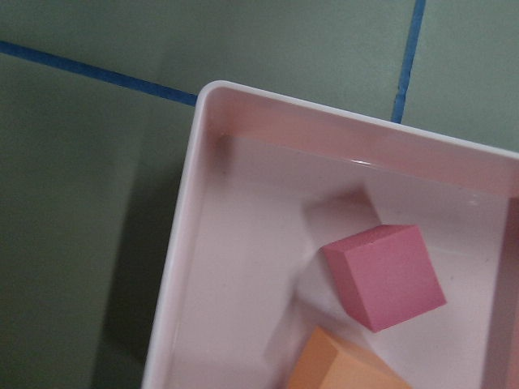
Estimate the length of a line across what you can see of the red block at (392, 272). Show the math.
Real size ≈ 8.0 cm
Edges: (338, 293), (429, 259)
Apparent size = sqrt((429 - 338)^2 + (293 - 259)^2) = 97 px
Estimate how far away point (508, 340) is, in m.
0.352
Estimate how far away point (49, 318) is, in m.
0.308
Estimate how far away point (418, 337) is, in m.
0.342
